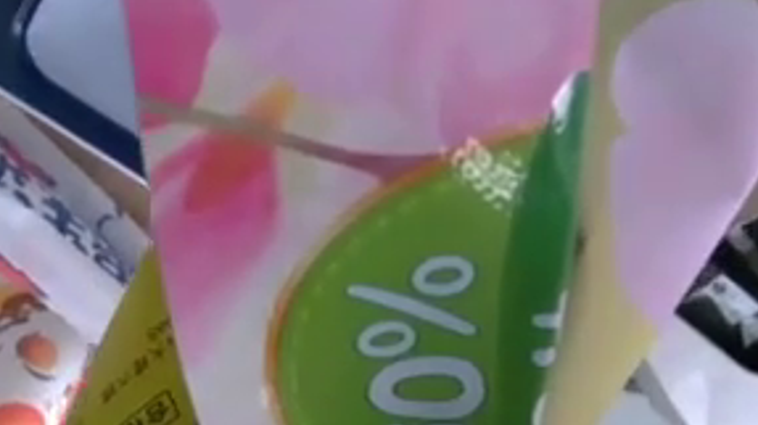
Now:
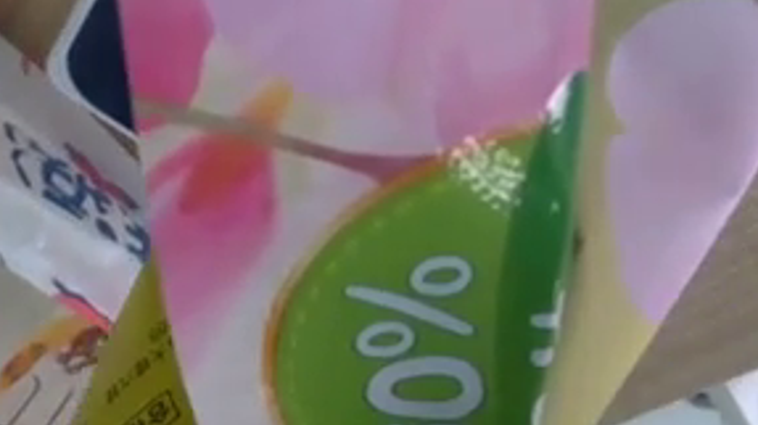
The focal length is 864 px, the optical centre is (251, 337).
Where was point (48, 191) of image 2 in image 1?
out of view
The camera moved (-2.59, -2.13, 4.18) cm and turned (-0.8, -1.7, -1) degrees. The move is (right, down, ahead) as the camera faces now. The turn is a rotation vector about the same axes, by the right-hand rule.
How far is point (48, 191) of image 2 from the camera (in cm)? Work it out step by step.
Same point in image 1: out of view, so can't triangulate
Estimated depth ≈ 22.9 cm
